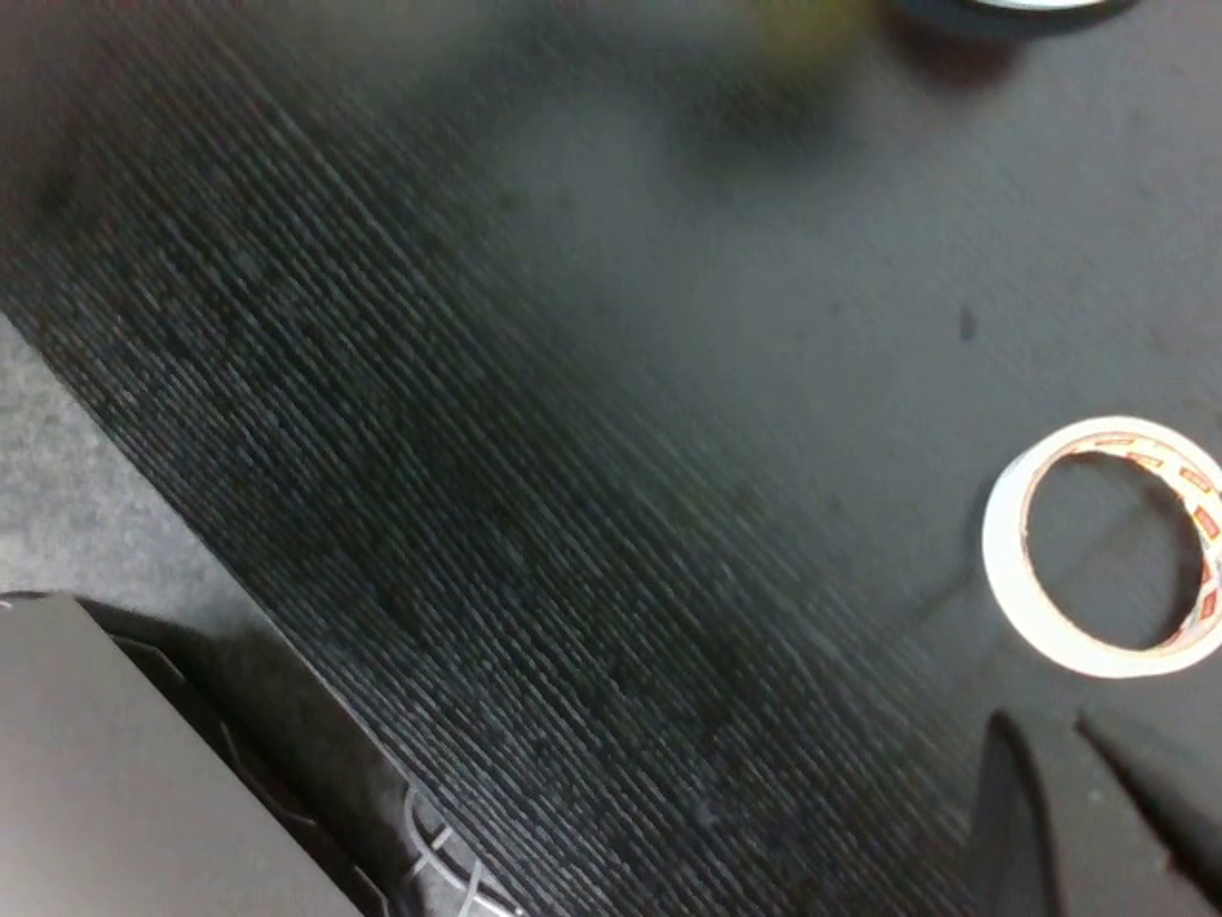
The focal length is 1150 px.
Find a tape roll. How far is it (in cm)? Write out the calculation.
Pixel: (1165, 453)
Opposite edges: (1101, 419), (1101, 677)
Span in the image = 677 - 419 = 258 px
Real span: about 9.1 cm
Depth = focal length * real span / span in the image = 1150 * 9.1 / 258 = 40.6 cm
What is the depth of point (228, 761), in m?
0.836
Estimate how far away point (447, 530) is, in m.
0.393
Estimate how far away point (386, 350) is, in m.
0.404
